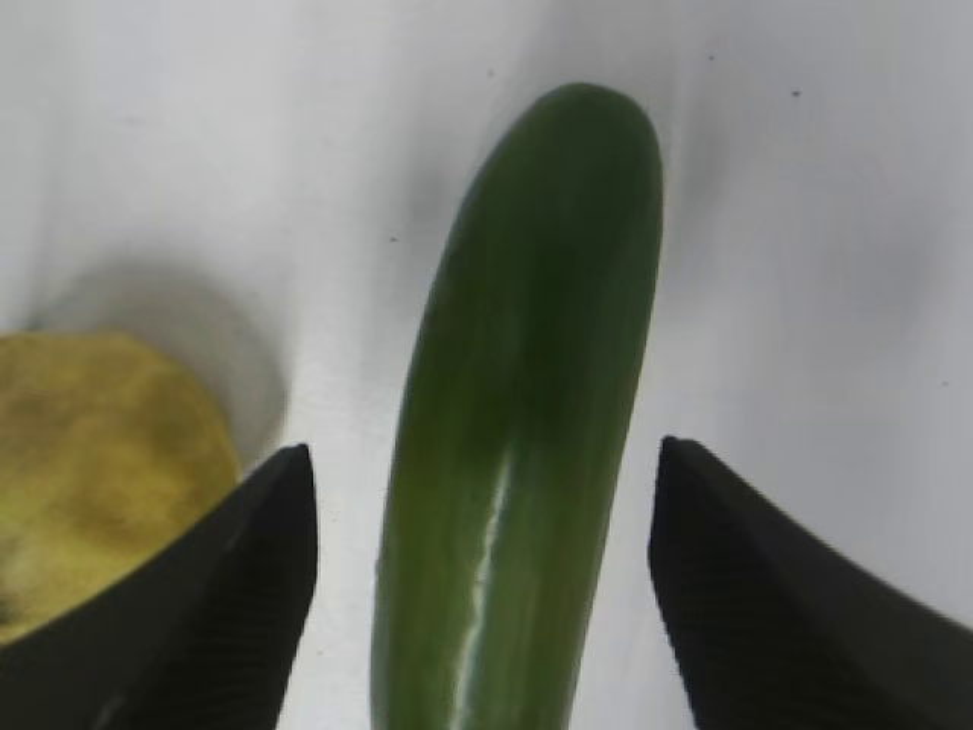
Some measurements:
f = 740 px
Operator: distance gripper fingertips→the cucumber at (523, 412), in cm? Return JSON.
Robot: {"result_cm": 1.9}
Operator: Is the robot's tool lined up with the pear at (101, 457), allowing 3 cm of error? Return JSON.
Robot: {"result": false}
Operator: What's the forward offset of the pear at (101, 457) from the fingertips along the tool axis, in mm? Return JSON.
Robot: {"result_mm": 11}
